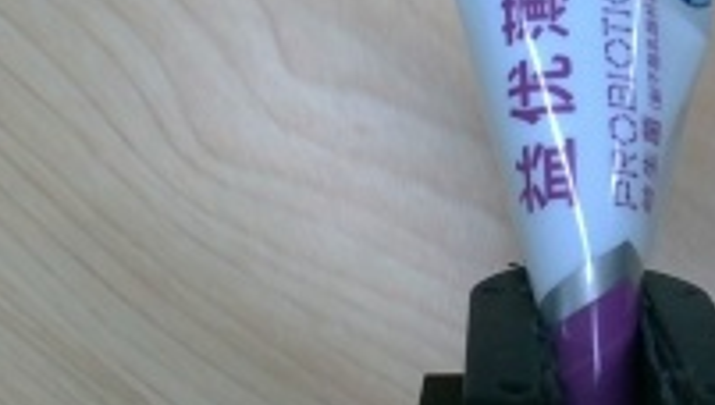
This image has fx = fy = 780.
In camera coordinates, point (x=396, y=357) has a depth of 15.4 cm.
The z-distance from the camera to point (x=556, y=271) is 8.6 cm.
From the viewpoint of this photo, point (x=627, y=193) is 8.4 cm away.
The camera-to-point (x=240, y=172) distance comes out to 17.5 cm.
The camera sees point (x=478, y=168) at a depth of 16.3 cm.
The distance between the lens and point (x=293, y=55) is 18.1 cm.
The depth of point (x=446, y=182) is 16.3 cm.
